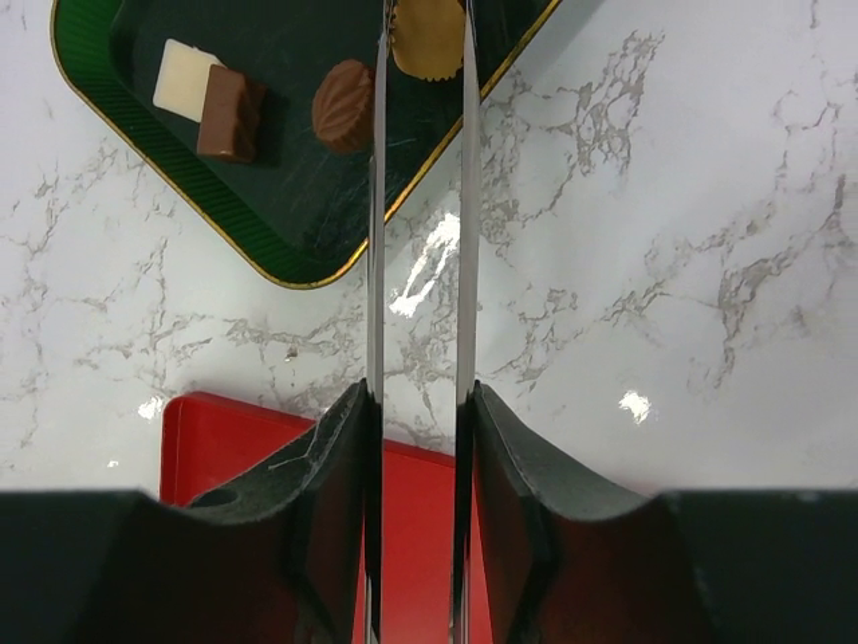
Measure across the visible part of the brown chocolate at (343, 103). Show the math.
Physical span ≈ 3.3 cm
Edge pixels: (343, 62), (343, 152)
Span in the image = 152 − 62 = 90 px
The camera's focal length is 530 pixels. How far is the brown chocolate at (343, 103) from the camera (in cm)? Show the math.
Distance from the camera = focal length × physical span ÷ span in the image = 530 × 3.3 ÷ 90 = 19.4 cm
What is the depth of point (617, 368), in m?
0.201
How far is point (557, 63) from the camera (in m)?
0.194
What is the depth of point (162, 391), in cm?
26.7
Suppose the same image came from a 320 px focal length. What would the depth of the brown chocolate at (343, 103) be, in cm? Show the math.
Distance from the camera = focal length × physical span ÷ span in the image = 320 × 3.3 ÷ 90 = 11.7 cm
